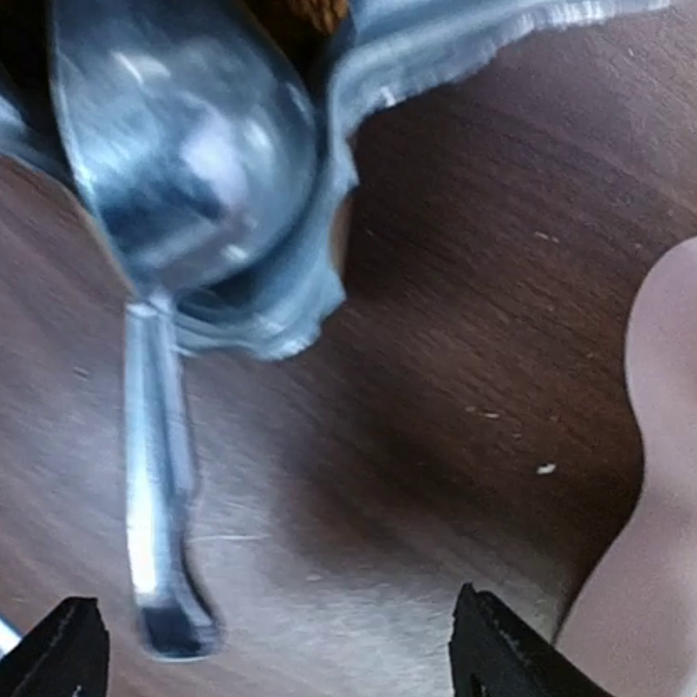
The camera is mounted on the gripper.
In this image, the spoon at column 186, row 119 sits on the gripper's left.
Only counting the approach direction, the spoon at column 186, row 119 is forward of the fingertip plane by 0.031 metres.
